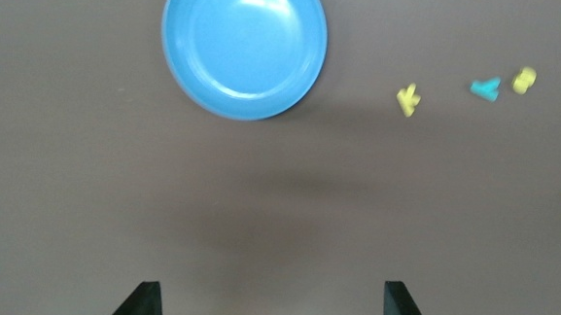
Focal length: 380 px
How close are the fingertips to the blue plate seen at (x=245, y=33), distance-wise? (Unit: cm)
36 centimetres, roughly.
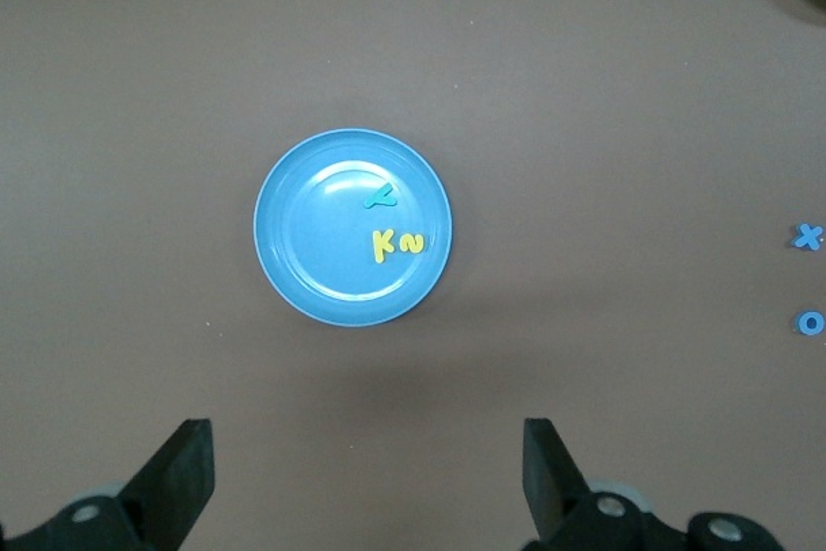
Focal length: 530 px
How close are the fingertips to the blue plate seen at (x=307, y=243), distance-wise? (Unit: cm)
39 centimetres, roughly.
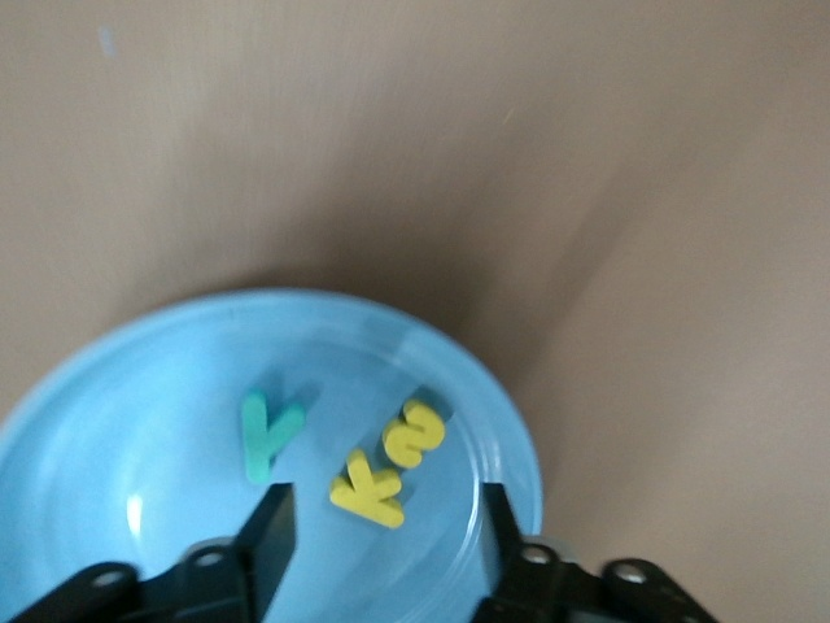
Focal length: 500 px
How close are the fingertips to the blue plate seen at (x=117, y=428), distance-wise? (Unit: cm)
10 centimetres, roughly.
